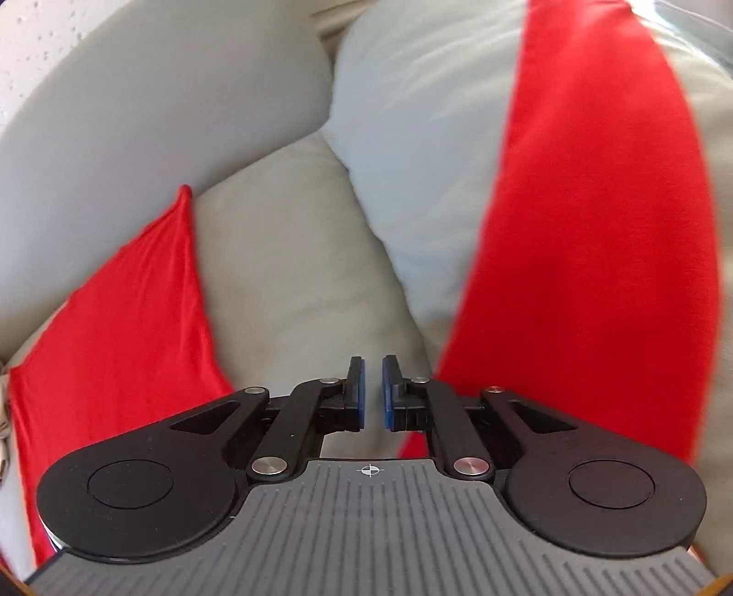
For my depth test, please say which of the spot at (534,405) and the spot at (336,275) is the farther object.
spot at (336,275)
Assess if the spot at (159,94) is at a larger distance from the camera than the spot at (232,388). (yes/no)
Yes
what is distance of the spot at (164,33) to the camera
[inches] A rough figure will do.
9
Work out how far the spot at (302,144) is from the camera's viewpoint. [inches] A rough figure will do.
11
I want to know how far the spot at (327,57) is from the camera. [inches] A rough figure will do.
11
